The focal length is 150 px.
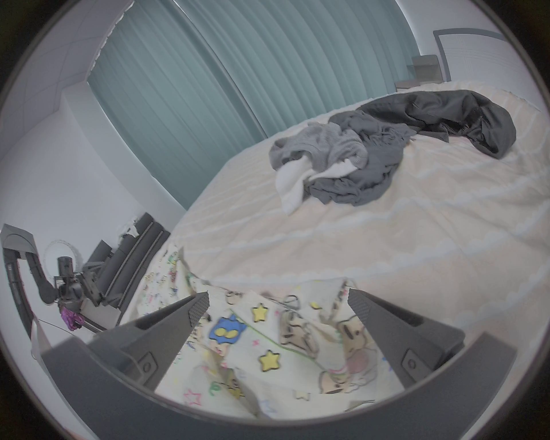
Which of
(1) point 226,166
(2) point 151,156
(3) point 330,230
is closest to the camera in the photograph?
(3) point 330,230

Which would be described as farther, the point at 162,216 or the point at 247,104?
the point at 162,216

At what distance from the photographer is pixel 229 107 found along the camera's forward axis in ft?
3.68

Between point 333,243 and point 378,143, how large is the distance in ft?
0.71

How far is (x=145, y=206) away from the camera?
5.133ft

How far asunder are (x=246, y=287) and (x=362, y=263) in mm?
171

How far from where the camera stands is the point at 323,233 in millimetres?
218

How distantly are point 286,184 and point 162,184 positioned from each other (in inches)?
89.24

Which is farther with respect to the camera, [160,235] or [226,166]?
[160,235]

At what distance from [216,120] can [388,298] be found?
5.435ft

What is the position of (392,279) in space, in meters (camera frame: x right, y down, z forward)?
(0.125, 0.063, 0.126)

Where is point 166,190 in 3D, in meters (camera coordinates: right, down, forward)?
(-1.590, -0.447, 1.869)

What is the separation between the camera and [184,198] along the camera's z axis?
1.98m

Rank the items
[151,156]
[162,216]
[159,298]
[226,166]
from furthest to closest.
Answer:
[162,216]
[151,156]
[226,166]
[159,298]

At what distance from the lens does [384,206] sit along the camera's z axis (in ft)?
0.61

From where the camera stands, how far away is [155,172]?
166.2cm

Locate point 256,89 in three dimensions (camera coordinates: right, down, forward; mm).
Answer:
(-156, -1101, 993)

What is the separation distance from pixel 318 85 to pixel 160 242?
2.45m

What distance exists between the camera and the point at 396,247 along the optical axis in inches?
5.59

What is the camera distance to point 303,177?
0.28 m

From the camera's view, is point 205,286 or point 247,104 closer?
point 205,286

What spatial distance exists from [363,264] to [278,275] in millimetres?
117

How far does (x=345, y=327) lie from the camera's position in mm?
119
